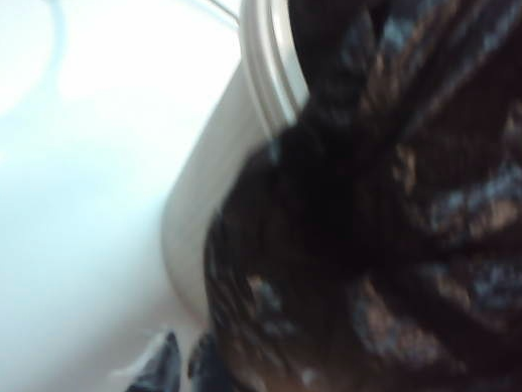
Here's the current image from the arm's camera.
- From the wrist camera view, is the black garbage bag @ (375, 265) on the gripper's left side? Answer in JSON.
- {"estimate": false}
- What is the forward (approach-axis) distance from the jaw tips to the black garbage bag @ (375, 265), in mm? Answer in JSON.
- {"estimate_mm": 38}
